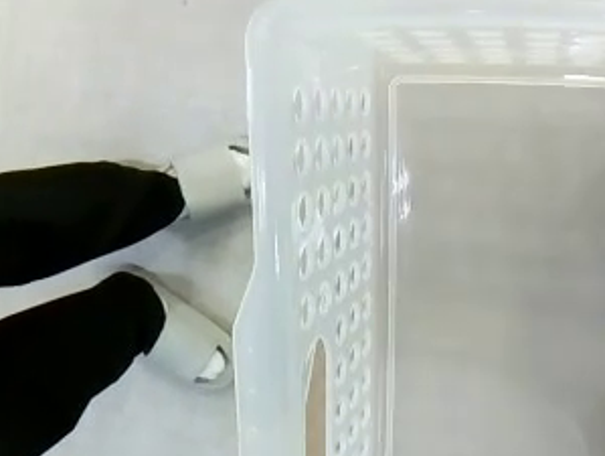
What's the depth to the spot at pixel [65, 27]? In cm, please. No need to be exact.

122 cm

If I'm looking through this camera, how far away is the spot at pixel [201, 450]? In cm, please. No need to be exact.

121 cm

If I'm looking through this camera, how far away is the spot at pixel [207, 94]? In cm, please. No need to be exact.

115 cm

